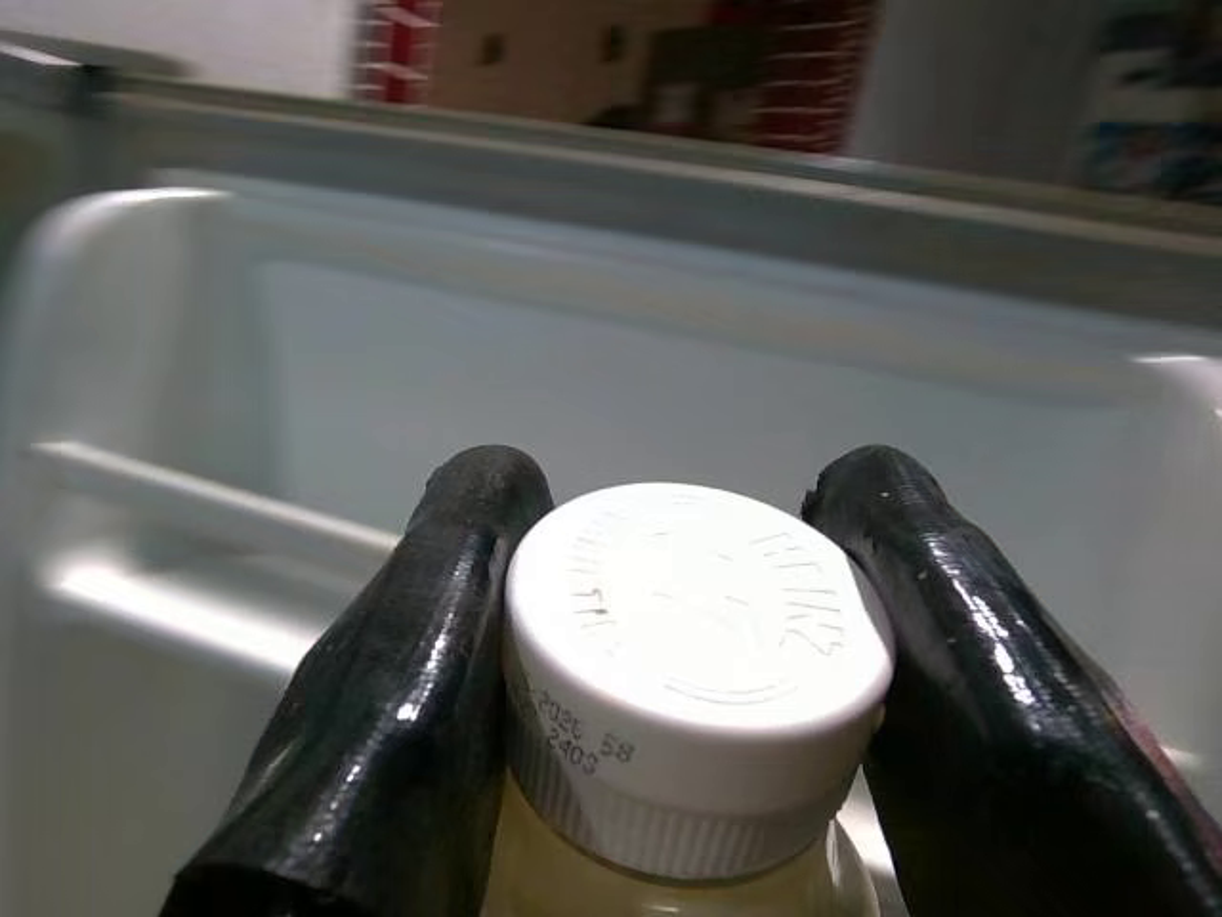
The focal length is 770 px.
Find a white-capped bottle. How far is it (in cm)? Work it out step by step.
Location: (697, 650)
Edge pixels: (510, 695), (876, 719)
Apparent size = √((876 − 510)² + (719 − 695)²) = 367 px
Actual size ≈ 3.1 cm
Depth = focal length × actual size / apparent size = 770 × 3.1 / 367 = 6.5 cm
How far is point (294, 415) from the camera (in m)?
0.298
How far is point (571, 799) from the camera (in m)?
0.064
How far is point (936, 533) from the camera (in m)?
0.072
